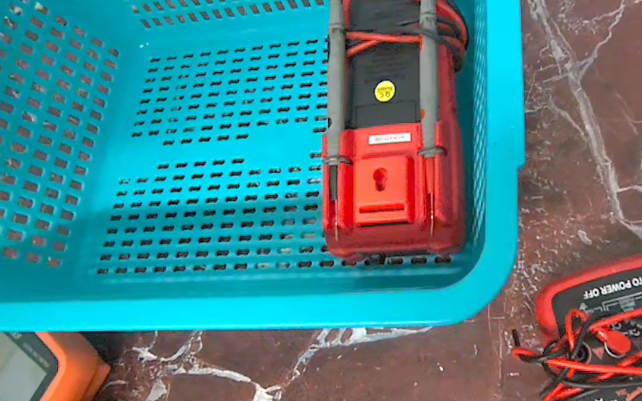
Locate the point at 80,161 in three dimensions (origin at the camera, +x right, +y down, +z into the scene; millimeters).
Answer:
(-166, -28, 447)

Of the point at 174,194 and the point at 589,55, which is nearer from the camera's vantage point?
the point at 589,55

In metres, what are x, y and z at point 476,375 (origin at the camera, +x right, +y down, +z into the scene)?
(0.089, 0.093, 0.301)

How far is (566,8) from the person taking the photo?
349mm

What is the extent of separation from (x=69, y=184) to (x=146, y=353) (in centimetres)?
12.8

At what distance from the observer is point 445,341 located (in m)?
0.314

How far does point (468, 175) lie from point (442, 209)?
5.4 centimetres

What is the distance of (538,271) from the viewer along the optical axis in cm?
30.3

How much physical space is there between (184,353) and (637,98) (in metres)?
0.330

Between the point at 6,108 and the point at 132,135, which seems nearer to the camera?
the point at 6,108

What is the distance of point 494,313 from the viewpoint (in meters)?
0.307

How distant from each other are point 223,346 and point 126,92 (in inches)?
8.50

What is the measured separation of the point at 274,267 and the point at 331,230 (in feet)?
0.242

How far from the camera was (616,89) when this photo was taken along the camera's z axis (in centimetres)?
31.5

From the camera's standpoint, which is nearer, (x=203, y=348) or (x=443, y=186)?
(x=443, y=186)

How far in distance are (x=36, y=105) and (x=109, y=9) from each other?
0.087 meters

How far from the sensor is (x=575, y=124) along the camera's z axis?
12.60 inches

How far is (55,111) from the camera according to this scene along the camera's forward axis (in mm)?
437

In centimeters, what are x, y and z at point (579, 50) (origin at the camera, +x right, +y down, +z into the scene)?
(17.5, -9.6, 33.5)

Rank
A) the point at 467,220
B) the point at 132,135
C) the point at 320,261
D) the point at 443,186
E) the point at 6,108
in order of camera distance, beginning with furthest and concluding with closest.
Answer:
the point at 132,135
the point at 6,108
the point at 320,261
the point at 467,220
the point at 443,186

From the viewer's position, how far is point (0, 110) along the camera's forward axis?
41.0 centimetres

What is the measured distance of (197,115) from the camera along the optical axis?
44.4cm

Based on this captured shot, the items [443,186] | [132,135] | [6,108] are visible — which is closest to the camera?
[443,186]
